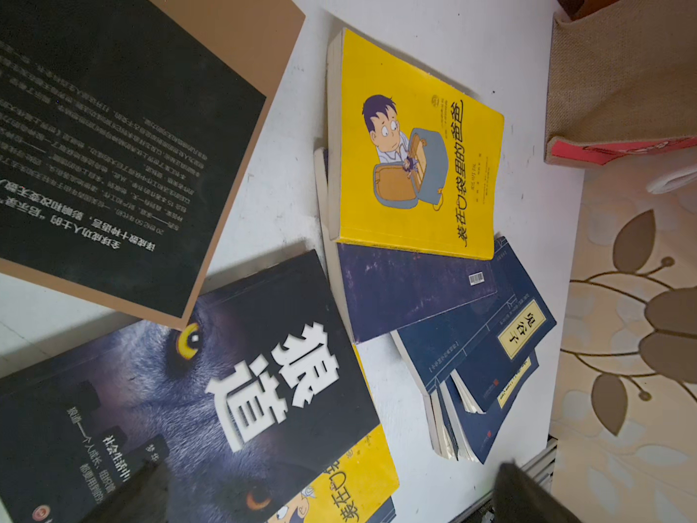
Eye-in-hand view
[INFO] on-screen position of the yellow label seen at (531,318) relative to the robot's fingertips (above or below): above
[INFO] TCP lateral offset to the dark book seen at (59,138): left: 130 millimetres
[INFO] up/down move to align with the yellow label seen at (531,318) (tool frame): down: 130 millimetres
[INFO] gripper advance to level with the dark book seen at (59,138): 109 millimetres
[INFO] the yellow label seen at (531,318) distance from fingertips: 417 millimetres
